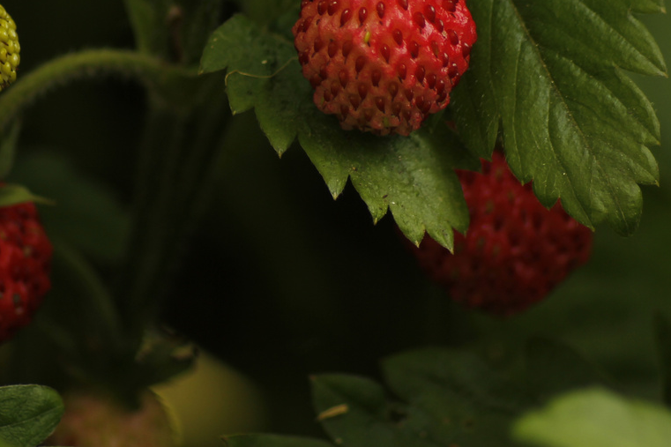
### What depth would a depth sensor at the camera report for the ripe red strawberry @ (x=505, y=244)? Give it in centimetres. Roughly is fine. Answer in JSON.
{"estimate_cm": 14}

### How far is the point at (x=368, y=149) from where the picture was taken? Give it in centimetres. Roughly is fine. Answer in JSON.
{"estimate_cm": 13}

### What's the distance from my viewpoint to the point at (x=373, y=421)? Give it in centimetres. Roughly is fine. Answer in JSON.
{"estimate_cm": 15}

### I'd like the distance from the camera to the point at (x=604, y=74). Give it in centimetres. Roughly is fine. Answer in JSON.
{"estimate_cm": 14}

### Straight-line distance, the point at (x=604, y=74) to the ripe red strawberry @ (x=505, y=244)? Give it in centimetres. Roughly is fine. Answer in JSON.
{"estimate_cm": 2}

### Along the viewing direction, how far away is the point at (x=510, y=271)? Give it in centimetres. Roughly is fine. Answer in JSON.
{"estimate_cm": 15}

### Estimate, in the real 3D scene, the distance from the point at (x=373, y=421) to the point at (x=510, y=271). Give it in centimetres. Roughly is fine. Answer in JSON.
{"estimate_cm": 2}

